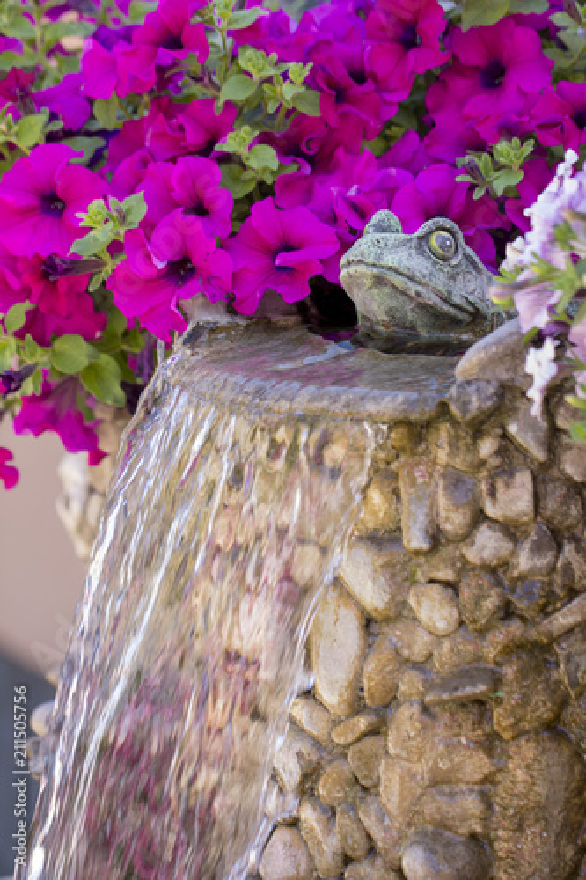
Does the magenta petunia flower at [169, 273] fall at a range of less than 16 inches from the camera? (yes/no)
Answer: No.
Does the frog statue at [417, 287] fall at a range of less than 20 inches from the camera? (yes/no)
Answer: No.
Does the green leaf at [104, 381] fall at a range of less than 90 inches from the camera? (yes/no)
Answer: Yes.
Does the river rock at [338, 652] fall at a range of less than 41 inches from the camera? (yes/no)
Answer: Yes.
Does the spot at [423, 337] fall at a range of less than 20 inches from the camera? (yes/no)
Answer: No.
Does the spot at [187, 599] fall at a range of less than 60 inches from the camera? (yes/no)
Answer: Yes.
